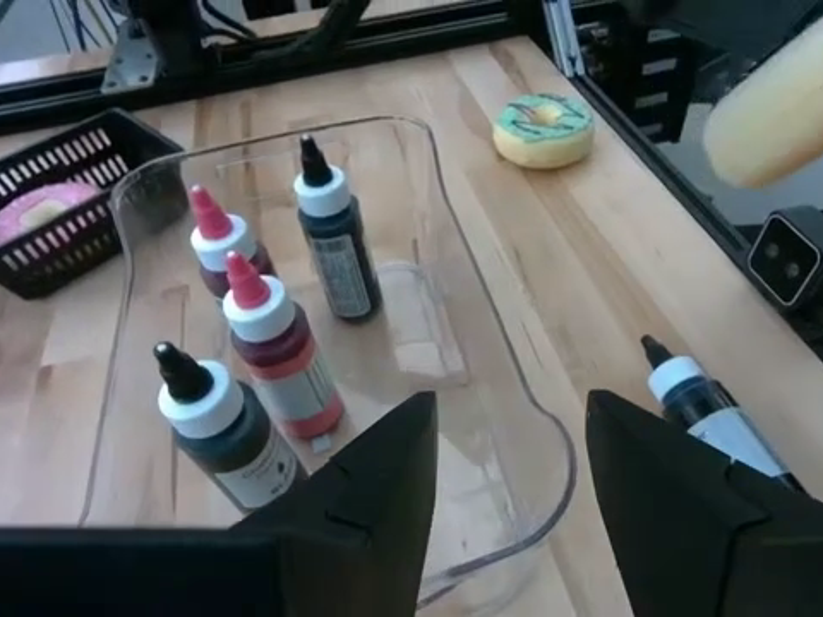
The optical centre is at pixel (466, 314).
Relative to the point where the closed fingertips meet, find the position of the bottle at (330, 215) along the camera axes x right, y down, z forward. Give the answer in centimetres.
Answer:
(-8.3, -7.2, 18.6)
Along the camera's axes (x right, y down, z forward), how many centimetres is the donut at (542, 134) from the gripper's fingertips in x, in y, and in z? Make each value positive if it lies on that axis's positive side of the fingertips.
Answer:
(5.0, -15.9, 32.5)
